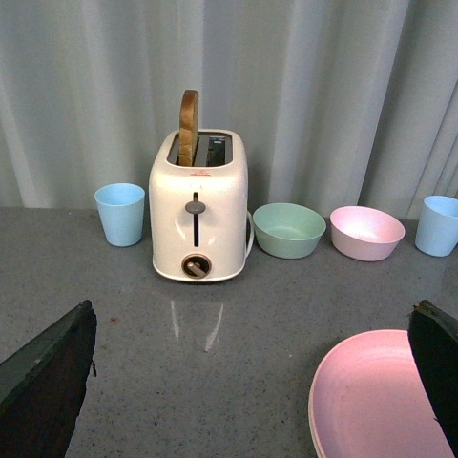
> Is the pink plate @ [371, 410] still farther away than 23 cm along the line the tool tip is pointing?
no
> The pink plate @ [371, 410], left or right of the fingertips, and how much?
right 14.6 cm
> Give the vertical distance between the gripper's pointing direction and the pink plate @ [371, 410] in the hand-mounted camera view.
down 27.2 cm
